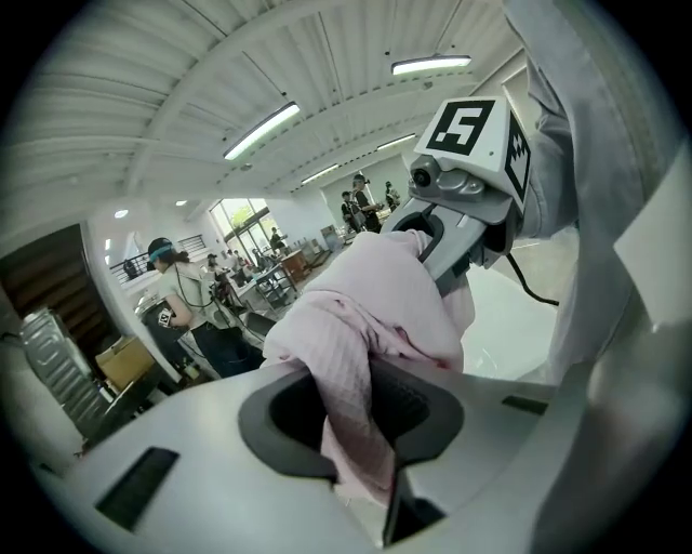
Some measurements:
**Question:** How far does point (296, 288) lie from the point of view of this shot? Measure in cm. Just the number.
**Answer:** 398.8

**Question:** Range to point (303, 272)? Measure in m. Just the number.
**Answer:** 4.545

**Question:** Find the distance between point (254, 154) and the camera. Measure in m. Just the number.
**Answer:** 2.330

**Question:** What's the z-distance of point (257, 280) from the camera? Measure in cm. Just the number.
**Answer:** 287.3

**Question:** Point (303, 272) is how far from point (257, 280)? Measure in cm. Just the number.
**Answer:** 174.5

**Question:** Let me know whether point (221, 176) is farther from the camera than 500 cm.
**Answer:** No.

